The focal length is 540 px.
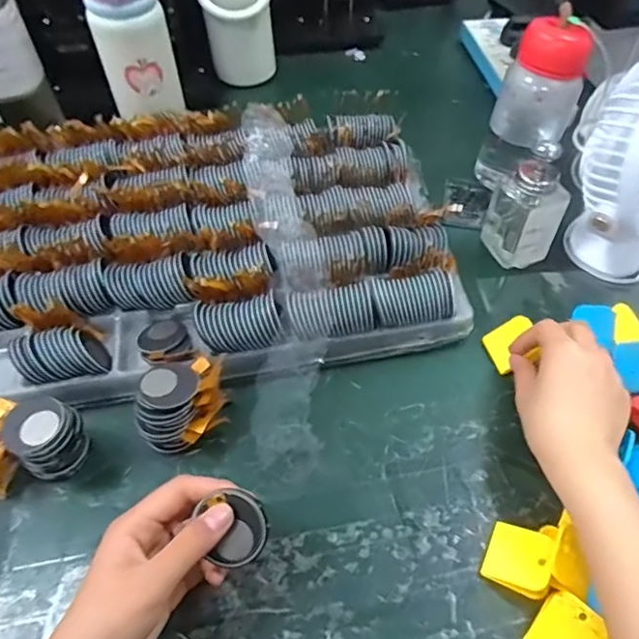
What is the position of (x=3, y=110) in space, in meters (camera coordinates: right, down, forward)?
(-0.329, -0.219, 0.597)

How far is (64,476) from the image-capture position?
0.408 m

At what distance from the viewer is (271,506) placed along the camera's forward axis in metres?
0.388

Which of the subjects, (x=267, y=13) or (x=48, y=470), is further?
(x=267, y=13)

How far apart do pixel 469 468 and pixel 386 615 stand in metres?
0.119

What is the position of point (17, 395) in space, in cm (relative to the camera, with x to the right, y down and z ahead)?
(-22.6, 5.8, 42.7)

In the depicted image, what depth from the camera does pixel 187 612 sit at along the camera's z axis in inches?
13.67

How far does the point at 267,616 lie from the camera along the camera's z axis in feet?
1.136

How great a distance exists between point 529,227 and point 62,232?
0.423 meters

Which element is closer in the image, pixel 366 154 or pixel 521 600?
pixel 521 600

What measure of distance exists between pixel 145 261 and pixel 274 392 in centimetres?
16.8

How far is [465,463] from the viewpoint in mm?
400

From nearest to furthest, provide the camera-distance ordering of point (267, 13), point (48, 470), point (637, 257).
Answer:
point (48, 470), point (637, 257), point (267, 13)

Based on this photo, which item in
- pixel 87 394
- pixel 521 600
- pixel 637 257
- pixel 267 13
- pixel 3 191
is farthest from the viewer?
pixel 267 13

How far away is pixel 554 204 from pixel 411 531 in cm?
31.5

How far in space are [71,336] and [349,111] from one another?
15.07 inches

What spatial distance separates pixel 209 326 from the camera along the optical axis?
44.1cm

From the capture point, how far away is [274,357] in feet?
1.407

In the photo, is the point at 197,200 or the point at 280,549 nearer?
the point at 280,549

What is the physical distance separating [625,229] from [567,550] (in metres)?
0.255

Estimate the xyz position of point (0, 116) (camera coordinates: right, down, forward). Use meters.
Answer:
(-0.342, -0.219, 0.615)

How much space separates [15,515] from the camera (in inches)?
15.53

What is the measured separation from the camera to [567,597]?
0.322 metres
